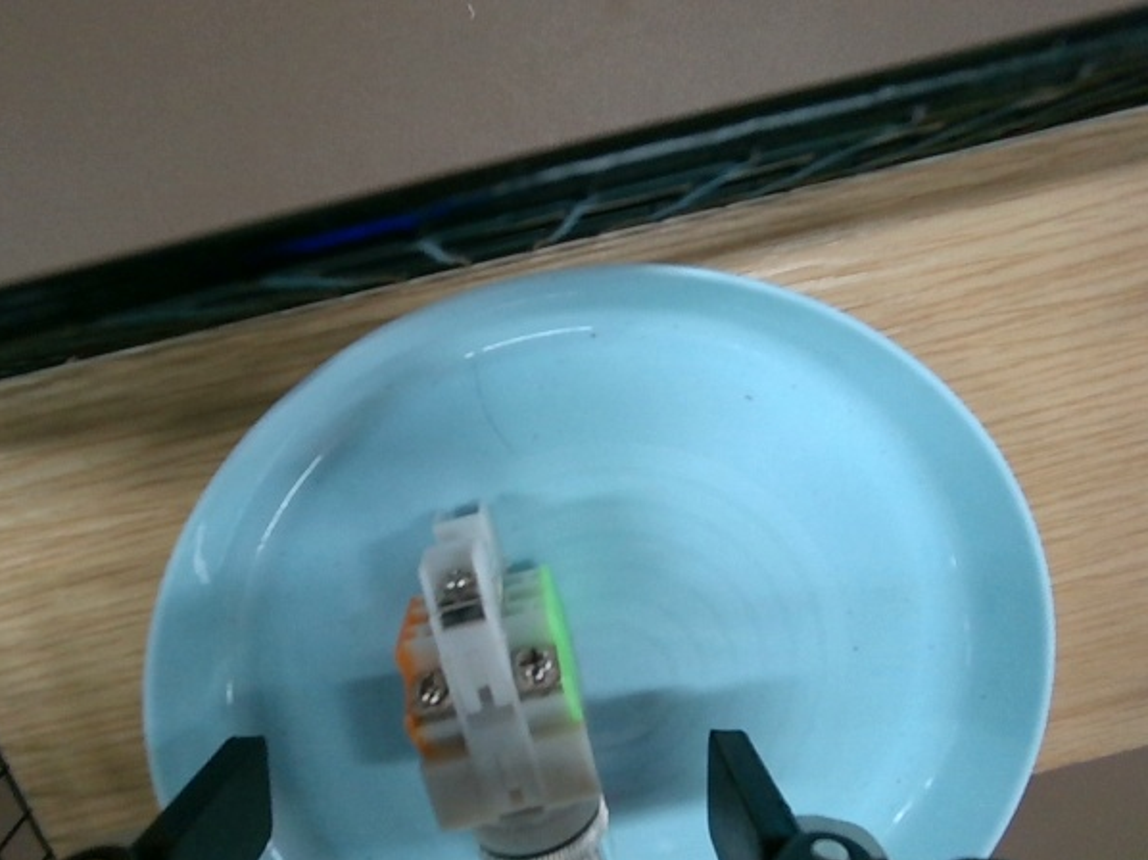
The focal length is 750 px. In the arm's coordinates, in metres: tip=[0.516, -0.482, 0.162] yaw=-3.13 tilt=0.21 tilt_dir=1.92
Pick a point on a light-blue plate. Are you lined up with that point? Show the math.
Light-blue plate: at (822, 557)
Spot straight below the gripper: (493, 750)
Error right in the picture ≈ 0.075 m
Error up in the picture ≈ 0.039 m
Picture right, in the arm's axes = (cos(yaw), sin(yaw)) = (cos(-3.13), sin(-3.13)) = (-1.000, -0.012)
Picture up, in the arm's axes = (-sin(yaw), cos(yaw)) = (0.012, -1.000)
Move = error right × picture right + error up × picture up = 0.075 × (-1.000, -0.012) + 0.039 × (0.012, -1.000) = (-0.075, -0.040) m
New position = tip + move = (0.516, -0.482) + (-0.075, -0.040) = (0.441, -0.522) m
Length of the move = √((-0.075)² + (-0.040)²) = 0.085 m
Lined up (within 0.02 m)? 0.085 ≥ 0.02, so no
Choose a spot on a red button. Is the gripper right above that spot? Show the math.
Red button: at (502, 720)
Spot straight below the gripper: (493, 750)
Error right in the picture ≈ 0.002 m
Error up in the picture ≈ 0.028 m
Picture right, in the arm's axes = (cos(yaw), sin(yaw)) = (cos(-3.13), sin(-3.13)) = (-1.000, -0.012)
Picture up, in the arm's axes = (-sin(yaw), cos(yaw)) = (0.012, -1.000)
Move = error right × picture right + error up × picture up = 0.002 × (-1.000, -0.012) + 0.028 × (0.012, -1.000) = (-0.002, -0.028) m
New position = tip + move = (0.516, -0.482) + (-0.002, -0.028) = (0.514, -0.510) m
Length of the move = √((-0.002)² + (-0.028)²) = 0.028 m
Lined up (within 0.02 m)? 0.028 ≥ 0.02, so no
